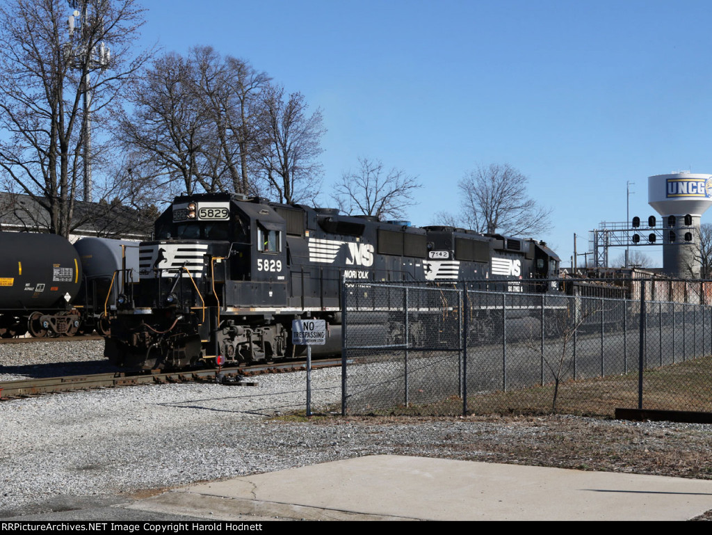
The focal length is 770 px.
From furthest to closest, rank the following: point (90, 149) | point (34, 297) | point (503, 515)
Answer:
point (90, 149), point (34, 297), point (503, 515)

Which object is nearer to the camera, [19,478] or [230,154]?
[19,478]

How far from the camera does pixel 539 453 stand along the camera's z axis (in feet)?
28.8

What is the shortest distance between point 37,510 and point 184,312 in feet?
36.5

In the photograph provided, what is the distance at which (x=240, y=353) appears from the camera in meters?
19.4

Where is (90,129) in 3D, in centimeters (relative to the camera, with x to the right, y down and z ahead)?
(-1136, -591, 3284)

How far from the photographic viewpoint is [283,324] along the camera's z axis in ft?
68.7

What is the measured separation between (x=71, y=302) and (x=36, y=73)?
35.0 feet

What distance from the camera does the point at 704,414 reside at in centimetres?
1072

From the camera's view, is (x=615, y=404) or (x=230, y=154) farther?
(x=230, y=154)

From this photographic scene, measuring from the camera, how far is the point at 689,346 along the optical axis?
86.9 ft

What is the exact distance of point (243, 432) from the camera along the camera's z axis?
1096cm

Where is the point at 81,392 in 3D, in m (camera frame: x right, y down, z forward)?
(-5.41, 2.45, 15.12)

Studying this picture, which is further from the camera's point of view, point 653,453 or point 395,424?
point 395,424

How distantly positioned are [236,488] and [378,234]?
17.4 metres

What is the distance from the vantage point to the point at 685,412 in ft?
35.6

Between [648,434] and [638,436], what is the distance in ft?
0.81

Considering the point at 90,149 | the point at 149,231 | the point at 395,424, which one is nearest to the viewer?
the point at 395,424

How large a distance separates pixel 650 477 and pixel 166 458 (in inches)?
211

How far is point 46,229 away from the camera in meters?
39.6

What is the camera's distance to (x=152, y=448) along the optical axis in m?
9.75

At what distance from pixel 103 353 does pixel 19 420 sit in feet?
39.2

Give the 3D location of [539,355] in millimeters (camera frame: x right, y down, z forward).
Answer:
(4065, 1937, 17000)
